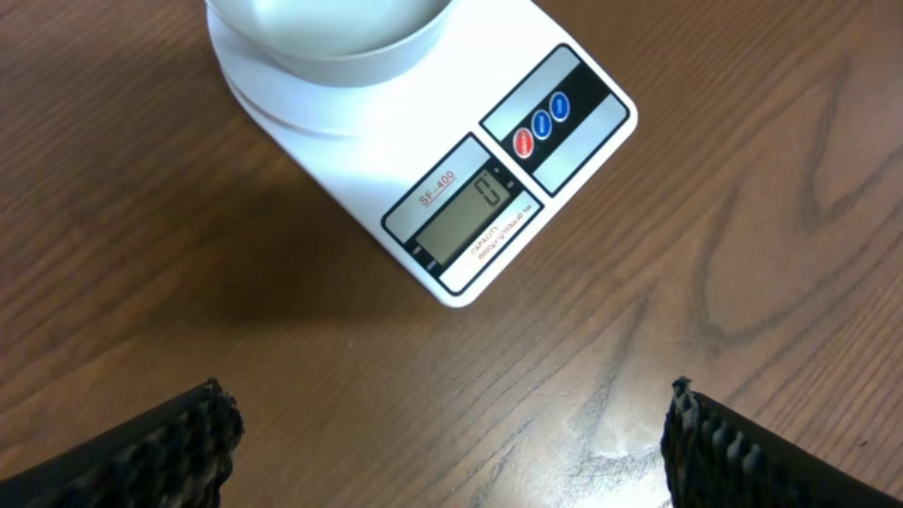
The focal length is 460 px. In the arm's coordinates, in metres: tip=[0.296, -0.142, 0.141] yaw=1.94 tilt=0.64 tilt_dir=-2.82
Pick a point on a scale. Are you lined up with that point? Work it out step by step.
Scale: pixel (453, 153)
Going straight down, the gripper lands at: (443, 368)
Error right in the image ≈ 0.004 m
Error up in the image ≈ 0.109 m
Image right, in the arm's axes = (cos(yaw), sin(yaw)) = (cos(1.94), sin(1.94)) = (-0.361, 0.933)
Image up, in the arm's axes = (-sin(yaw), cos(yaw)) = (-0.933, -0.361)
Move = error right × image right + error up × image up = 0.004 × (-0.361, 0.933) + 0.109 × (-0.933, -0.361) = (-0.103, -0.036) m
Target = tip + move = (0.296, -0.142) + (-0.103, -0.036) = (0.193, -0.178) m
Length of the move = √((-0.103)² + (-0.036)²) = 0.109 m
Lined up (within 0.02 m)? 0.109 ≥ 0.02, so no
